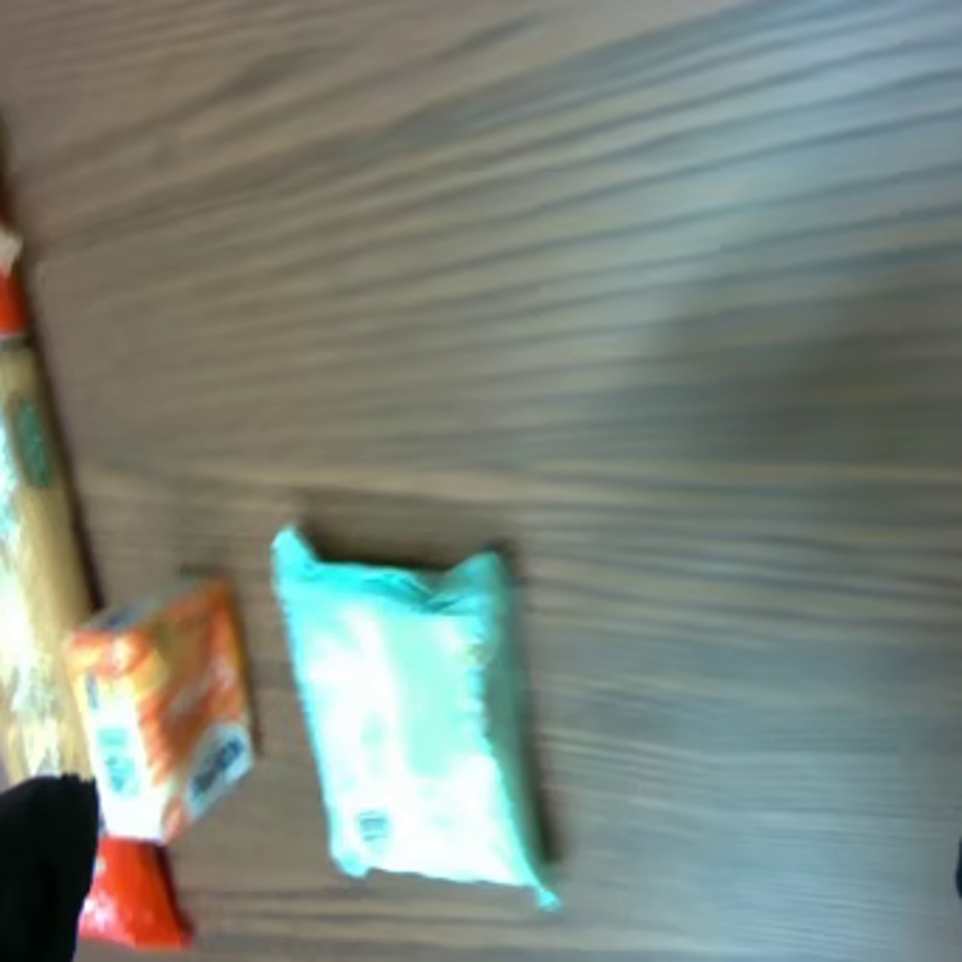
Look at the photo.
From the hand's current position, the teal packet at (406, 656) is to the left.
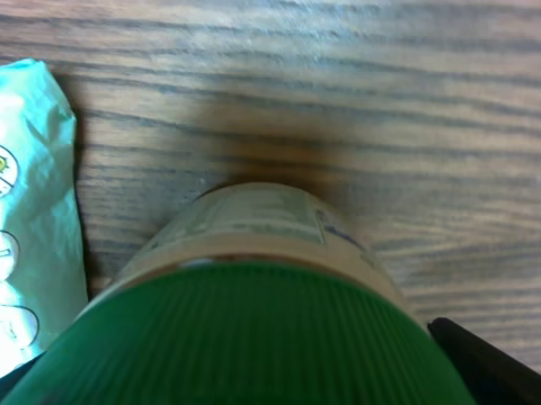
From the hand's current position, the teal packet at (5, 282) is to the left.
